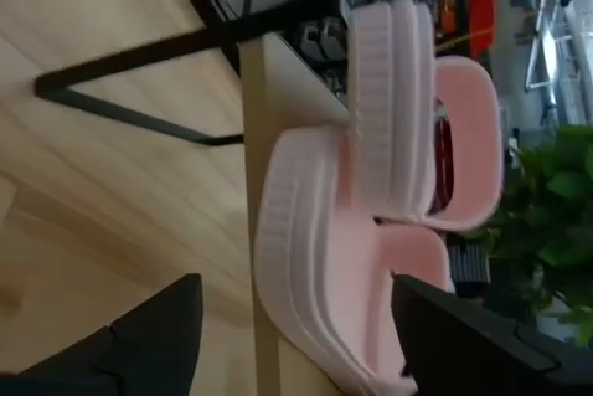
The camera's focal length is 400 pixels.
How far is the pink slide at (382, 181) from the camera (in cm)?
15.7
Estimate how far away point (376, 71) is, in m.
0.131
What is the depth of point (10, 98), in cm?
22.2
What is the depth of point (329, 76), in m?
3.184
